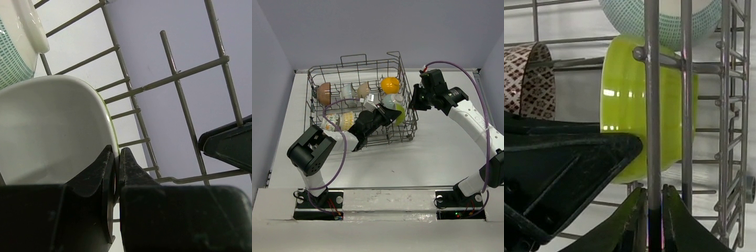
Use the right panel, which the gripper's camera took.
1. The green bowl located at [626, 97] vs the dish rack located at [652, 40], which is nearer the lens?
The dish rack.
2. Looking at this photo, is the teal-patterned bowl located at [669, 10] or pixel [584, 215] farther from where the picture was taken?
Pixel [584, 215].
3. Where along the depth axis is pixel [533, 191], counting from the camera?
20.6cm.
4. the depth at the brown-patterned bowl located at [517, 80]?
27.4cm.
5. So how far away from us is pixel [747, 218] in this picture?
34.0cm.
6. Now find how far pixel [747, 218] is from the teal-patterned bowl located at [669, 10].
22.1cm.
